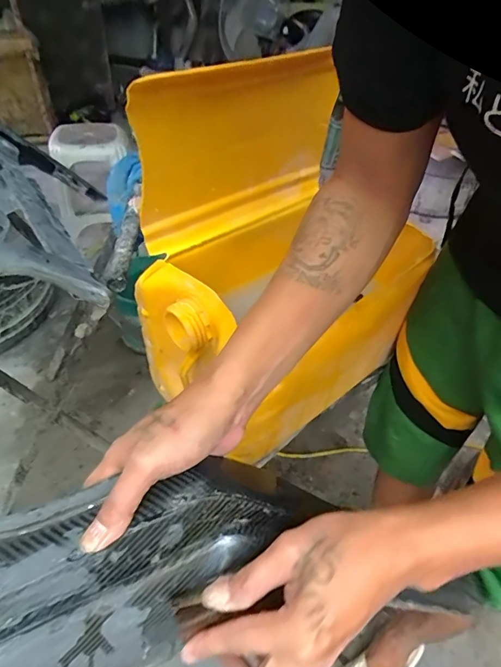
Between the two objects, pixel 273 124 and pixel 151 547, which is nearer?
pixel 151 547

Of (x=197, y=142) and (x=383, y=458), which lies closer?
(x=197, y=142)

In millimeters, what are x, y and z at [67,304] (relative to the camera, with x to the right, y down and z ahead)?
(-757, -120, 1734)

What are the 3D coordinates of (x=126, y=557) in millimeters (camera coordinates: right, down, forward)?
(-84, 151, 283)

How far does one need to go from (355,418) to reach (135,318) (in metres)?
0.788

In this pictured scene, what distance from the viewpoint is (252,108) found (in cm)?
56.6

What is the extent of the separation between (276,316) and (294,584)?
0.596 feet

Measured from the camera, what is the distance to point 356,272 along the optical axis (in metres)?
0.358

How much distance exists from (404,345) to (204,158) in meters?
0.401

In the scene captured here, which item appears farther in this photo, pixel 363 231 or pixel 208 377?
pixel 363 231

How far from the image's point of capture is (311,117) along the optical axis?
63.6 centimetres

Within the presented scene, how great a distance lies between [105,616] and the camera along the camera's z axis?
27.4cm

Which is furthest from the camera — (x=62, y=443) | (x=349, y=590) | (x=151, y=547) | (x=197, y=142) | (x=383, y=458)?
(x=62, y=443)

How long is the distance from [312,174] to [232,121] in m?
0.199

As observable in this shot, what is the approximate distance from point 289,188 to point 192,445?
530 mm

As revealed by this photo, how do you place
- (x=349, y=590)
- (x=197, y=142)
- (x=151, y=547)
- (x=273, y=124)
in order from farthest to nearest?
(x=273, y=124)
(x=197, y=142)
(x=151, y=547)
(x=349, y=590)

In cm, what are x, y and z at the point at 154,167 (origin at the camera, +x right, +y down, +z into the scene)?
(-11.4, -19.7, 49.6)

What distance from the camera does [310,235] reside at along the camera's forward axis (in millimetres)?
352

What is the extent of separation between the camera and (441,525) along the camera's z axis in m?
0.263

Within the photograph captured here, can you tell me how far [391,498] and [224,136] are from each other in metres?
0.705

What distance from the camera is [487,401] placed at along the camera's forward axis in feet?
1.633

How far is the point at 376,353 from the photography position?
2.155 ft

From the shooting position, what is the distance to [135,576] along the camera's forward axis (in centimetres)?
28.5
